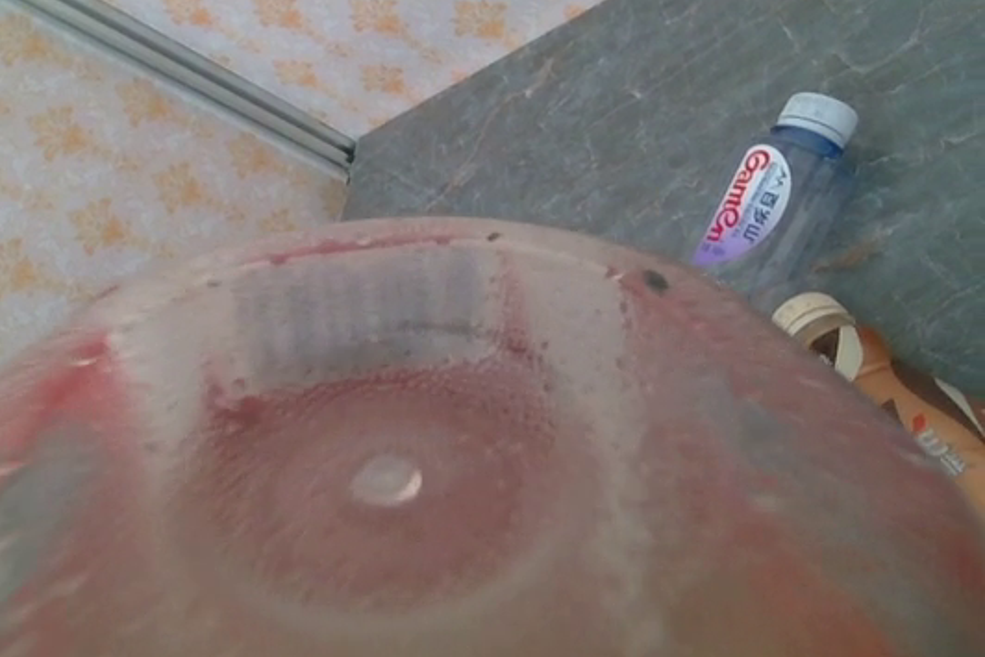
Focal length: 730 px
If this photo were flipped left to right, would the brown coffee bottle seen at (934, 408) appear to the left or right of the blue-labelled bottle seen at (785, 195)? left
If this photo were printed on thin paper and viewed from the back against a light, which side would the brown coffee bottle seen at (934, 408) be on, left or right? left
Which side of the blue-labelled bottle seen at (785, 195) is its far side from the gripper, right or left, as the camera sees it? right
